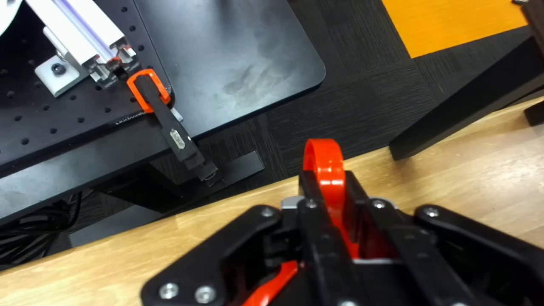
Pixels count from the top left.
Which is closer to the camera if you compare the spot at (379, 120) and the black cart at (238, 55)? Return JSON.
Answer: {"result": "black cart at (238, 55)"}
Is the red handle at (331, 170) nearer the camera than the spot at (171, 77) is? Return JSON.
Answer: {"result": true}
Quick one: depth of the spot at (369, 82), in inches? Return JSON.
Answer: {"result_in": 43.6}
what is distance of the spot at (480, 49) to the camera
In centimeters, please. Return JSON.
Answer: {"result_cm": 117.3}
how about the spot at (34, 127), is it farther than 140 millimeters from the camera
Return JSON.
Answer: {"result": true}
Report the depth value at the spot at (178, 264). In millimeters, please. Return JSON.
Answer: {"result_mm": 93}
